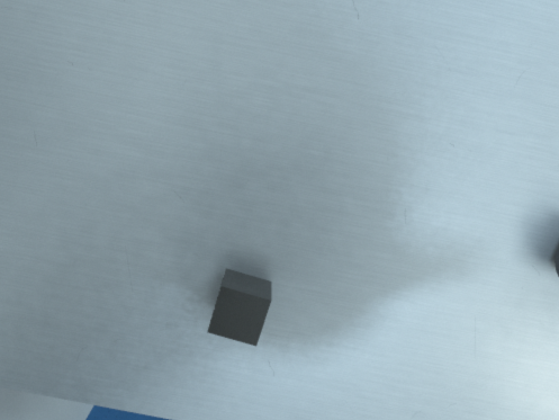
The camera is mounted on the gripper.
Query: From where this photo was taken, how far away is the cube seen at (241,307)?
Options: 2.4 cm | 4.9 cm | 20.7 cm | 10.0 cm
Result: 20.7 cm
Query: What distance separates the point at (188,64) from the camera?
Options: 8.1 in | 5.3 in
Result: 8.1 in
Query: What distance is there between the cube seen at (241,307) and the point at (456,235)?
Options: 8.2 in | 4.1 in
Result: 4.1 in
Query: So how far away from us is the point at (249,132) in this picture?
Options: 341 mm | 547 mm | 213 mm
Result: 213 mm
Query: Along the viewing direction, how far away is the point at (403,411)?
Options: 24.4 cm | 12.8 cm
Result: 24.4 cm
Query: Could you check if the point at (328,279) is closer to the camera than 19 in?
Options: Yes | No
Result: Yes
